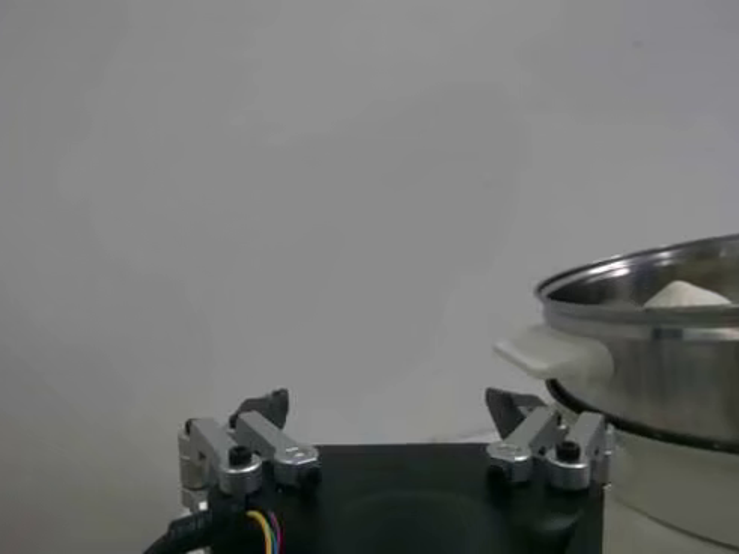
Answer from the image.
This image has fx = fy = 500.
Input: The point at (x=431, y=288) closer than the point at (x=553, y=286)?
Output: Nope.
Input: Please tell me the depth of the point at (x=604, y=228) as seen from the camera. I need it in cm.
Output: Around 66 cm.
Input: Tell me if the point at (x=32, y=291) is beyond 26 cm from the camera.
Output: Yep.
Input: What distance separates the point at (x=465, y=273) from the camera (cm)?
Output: Around 66 cm.
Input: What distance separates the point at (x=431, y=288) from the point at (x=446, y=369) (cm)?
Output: Around 11 cm.
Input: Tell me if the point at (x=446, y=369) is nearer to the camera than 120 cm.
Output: Yep.
